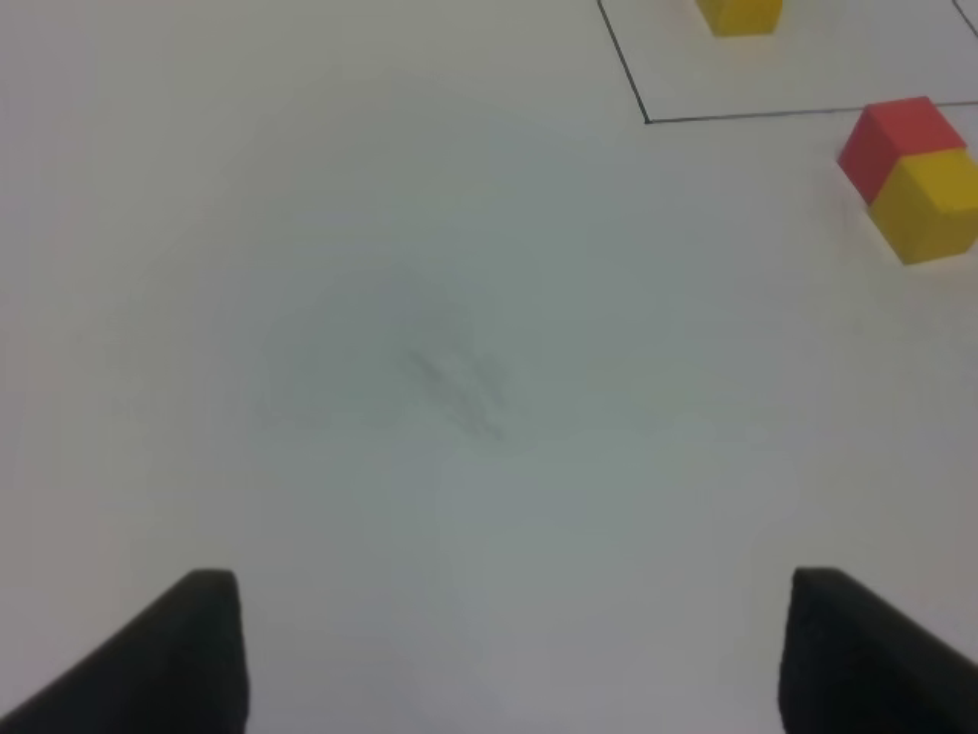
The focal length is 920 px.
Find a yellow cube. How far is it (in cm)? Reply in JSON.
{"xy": [925, 207], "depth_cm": 41.7}
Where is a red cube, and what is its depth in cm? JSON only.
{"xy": [897, 129], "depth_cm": 43.8}
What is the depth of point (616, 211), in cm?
43.8
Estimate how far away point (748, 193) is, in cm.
45.3
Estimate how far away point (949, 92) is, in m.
0.510
